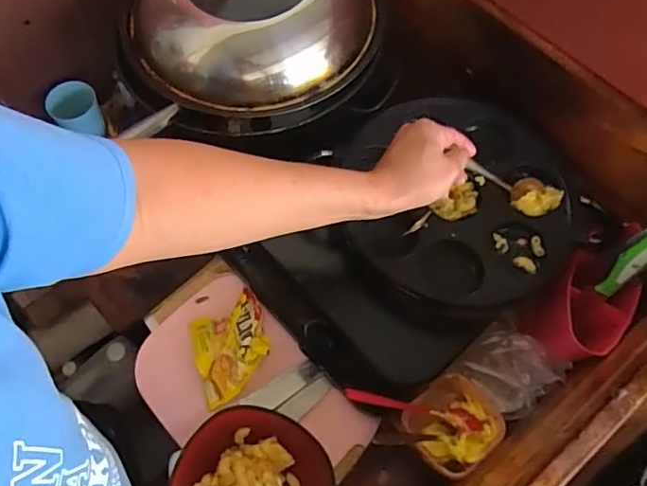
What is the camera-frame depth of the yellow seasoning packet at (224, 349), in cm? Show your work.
Edges: (246, 287), (210, 411)
Physical size parallel to the image plane: about 17.2 cm
Size in the image = sqrt((246 - 210)^2 + (411 - 287)^2) = 129 px
Focal length: about 530 px
Distance from the camera = focal length * physical size / size in the image = 530 * 17.2 / 129 = 70.7 cm
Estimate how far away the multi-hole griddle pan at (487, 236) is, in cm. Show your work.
Edges: (343, 227), (574, 226)
Physical size parallel to the image plane: about 27.7 cm
Size in the image = sqrt((574 - 343)^2 + (227 - 226)^2) = 231 px
Distance from the camera = focal length * physical size / size in the image = 530 * 27.7 / 231 = 63.6 cm
